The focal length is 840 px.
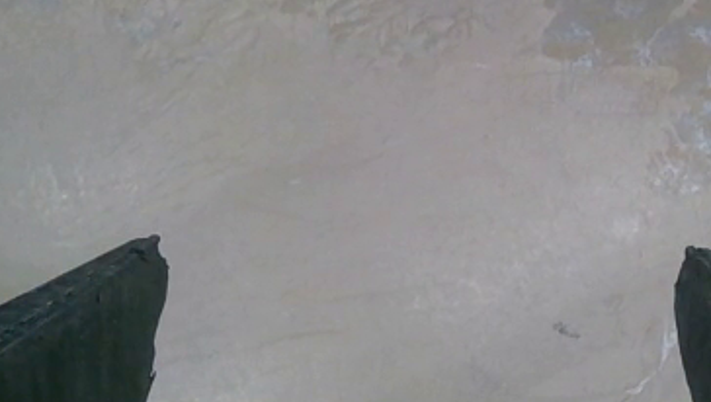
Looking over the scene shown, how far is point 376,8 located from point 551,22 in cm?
8.7

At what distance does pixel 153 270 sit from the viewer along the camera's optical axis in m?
0.148

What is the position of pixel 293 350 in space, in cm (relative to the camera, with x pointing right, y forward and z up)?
(-2.5, 37.6, -6.4)

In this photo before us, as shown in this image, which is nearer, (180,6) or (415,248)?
(415,248)

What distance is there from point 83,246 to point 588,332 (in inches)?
8.92

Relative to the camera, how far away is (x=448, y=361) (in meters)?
0.373

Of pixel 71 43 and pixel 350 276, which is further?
pixel 71 43

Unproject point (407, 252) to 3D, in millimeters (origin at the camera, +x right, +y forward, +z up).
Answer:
(24, 383, -23)

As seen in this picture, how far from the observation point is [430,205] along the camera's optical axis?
387mm

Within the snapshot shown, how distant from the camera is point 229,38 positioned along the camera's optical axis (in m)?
0.406

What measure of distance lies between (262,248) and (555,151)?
5.59 inches

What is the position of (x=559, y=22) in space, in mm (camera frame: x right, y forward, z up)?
(101, 402, 88)

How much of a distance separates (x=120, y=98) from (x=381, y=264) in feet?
0.470

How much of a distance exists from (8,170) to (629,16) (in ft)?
0.986

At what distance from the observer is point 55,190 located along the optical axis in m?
0.394

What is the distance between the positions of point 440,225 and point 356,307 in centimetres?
5.2

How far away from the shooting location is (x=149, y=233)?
38.9cm

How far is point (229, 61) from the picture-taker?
1.323 feet

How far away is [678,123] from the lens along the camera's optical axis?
1.280ft

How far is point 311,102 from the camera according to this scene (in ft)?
1.307

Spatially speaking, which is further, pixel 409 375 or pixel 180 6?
pixel 180 6
